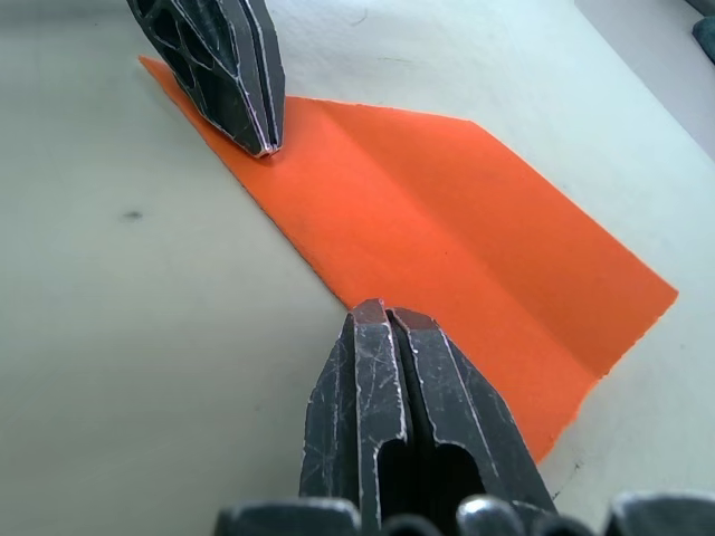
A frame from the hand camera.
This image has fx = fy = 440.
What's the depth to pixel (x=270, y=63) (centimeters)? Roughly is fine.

It's about 13 cm away.

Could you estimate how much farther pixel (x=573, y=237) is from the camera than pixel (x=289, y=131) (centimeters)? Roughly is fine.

Roughly 2 cm.

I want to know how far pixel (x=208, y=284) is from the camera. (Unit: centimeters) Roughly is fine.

I'd estimate 11 cm.

